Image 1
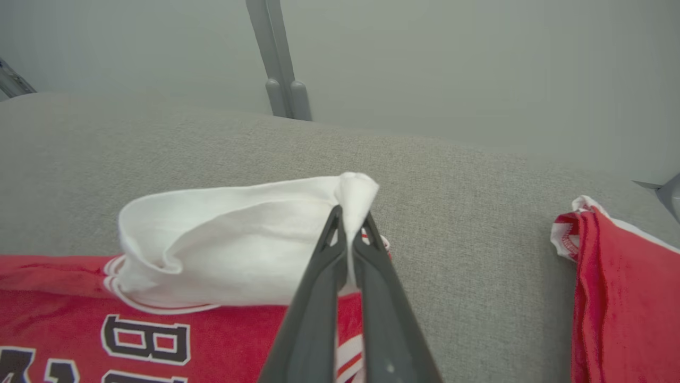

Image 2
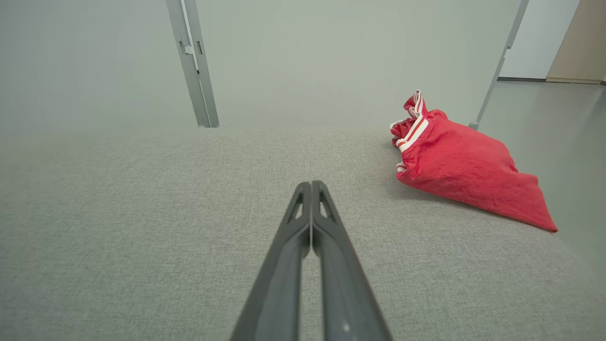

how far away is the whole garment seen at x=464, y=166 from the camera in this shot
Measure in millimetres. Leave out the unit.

276

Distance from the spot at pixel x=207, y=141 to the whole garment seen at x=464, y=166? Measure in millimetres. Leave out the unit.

392

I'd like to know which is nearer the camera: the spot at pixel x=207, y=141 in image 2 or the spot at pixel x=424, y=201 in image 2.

spot at pixel x=424, y=201 in image 2

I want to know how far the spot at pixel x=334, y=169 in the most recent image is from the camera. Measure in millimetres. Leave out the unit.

340

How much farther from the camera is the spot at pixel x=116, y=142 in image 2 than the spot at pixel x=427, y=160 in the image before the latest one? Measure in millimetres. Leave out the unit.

128

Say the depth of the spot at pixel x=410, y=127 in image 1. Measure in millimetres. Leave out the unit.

642

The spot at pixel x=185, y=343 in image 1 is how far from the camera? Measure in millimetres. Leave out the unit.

172

